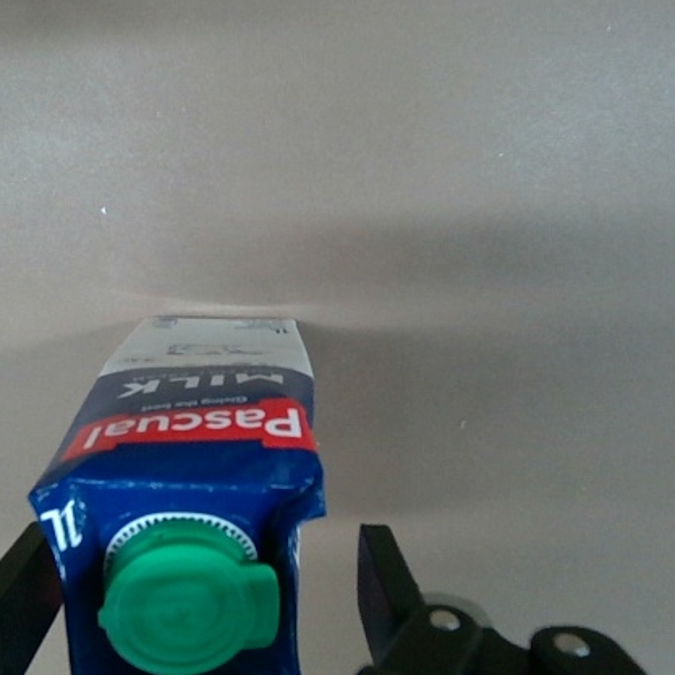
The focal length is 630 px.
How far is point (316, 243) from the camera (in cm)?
30.3
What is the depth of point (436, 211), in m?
0.301
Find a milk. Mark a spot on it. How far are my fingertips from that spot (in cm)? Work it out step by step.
Where the fingertips would meet: at (208, 571), depth ≈ 16.4 cm
Milk: at (185, 539), depth ≈ 12.5 cm
Ahead = object depth − fingertip depth = 12.5 − 16.4 = -3.9 cm
Right of the fingertips ≈ -0.2 cm
Down from the fingertips ≈ -2.1 cm
Straight-line distance = √(ahead² + right² + down²) = √((-3.9)² + (-0.2)² + (-2.1)²) = 4.4 cm
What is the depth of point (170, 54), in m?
0.283
